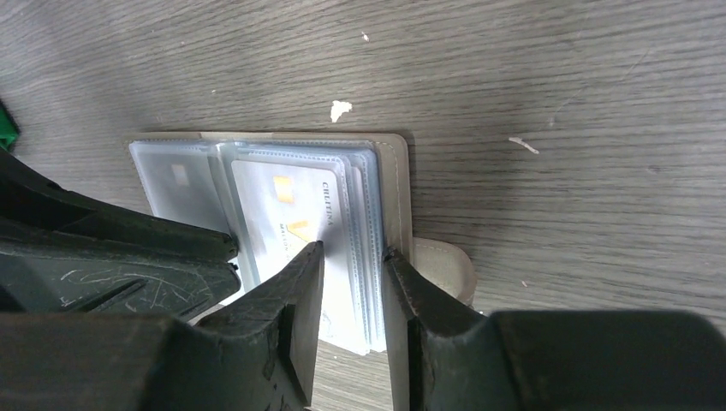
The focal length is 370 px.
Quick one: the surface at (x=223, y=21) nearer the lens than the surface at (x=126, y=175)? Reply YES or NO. YES
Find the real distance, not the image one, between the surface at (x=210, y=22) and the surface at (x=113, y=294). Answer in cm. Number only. 11.2
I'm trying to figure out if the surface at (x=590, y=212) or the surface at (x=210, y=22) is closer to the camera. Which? surface at (x=590, y=212)
